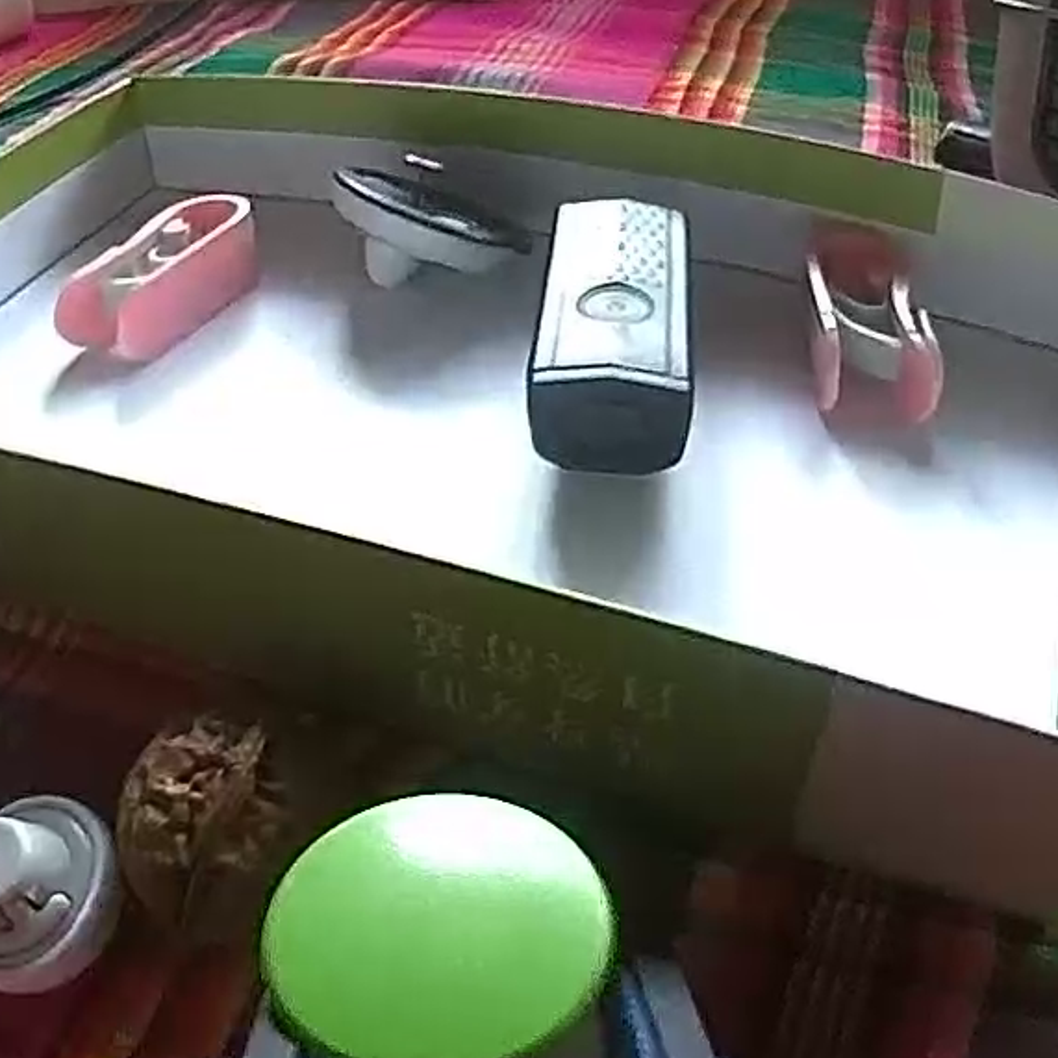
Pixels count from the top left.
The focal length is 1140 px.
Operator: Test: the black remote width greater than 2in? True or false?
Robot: False
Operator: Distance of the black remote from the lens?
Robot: Approx. 7.1in
